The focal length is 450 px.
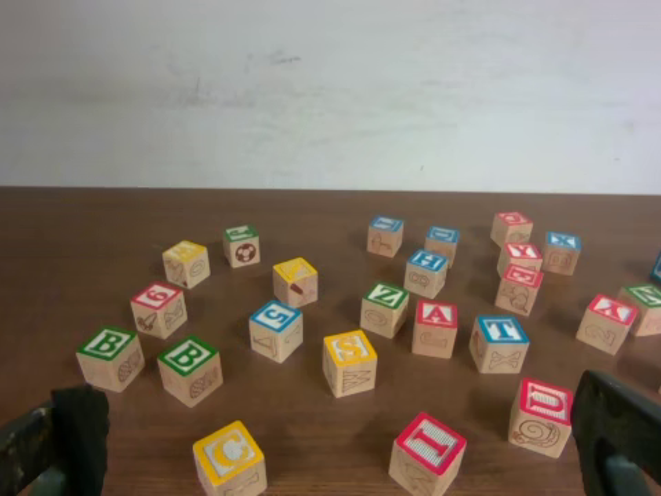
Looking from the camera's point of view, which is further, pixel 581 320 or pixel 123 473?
pixel 581 320

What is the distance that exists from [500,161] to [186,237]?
0.419m

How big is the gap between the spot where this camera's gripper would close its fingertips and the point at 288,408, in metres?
0.220

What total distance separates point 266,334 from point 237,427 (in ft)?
0.284

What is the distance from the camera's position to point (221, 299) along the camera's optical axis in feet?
1.325

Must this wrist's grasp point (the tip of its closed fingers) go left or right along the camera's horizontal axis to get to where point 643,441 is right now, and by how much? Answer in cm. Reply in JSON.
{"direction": "right", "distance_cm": 5.2}

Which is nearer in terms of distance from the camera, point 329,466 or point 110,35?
point 329,466

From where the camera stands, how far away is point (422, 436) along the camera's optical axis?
9.62 inches

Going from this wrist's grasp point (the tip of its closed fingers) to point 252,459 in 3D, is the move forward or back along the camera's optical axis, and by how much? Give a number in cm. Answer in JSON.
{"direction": "forward", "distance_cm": 14.1}

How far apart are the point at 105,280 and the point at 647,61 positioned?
0.668 metres

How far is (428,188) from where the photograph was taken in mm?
624

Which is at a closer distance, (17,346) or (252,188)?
(17,346)

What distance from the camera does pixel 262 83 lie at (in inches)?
21.69

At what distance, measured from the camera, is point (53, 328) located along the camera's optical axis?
1.201 feet

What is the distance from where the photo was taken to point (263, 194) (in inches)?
23.84

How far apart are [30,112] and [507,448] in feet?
2.112

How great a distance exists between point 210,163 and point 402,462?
0.471 meters

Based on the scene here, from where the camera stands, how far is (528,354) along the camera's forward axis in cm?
35.1

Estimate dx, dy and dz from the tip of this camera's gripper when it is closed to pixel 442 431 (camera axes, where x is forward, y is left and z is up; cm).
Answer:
(15.2, -6.4, -6.8)

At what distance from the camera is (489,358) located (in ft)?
1.067

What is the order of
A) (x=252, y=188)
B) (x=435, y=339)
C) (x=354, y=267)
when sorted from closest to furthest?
1. (x=435, y=339)
2. (x=354, y=267)
3. (x=252, y=188)

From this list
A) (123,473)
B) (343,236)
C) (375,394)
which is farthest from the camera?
(343,236)

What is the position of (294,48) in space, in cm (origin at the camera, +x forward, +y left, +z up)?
(53.2, 4.4, 23.7)

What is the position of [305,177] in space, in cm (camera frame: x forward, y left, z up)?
(61.3, 3.5, 9.7)

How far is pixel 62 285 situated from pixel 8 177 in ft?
0.982

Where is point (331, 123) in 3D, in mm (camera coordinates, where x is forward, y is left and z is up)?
(578, -1, 161)

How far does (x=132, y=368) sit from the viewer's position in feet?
1.041
